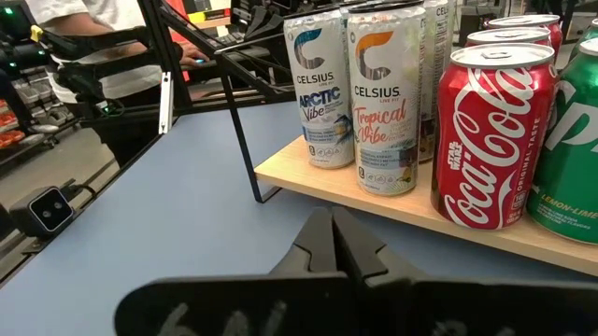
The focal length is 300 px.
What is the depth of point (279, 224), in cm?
32.2
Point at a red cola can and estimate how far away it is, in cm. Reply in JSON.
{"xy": [491, 135], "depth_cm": 18.4}
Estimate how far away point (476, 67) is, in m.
0.17
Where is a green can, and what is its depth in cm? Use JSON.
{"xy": [565, 159], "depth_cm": 18.7}
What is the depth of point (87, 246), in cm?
33.5
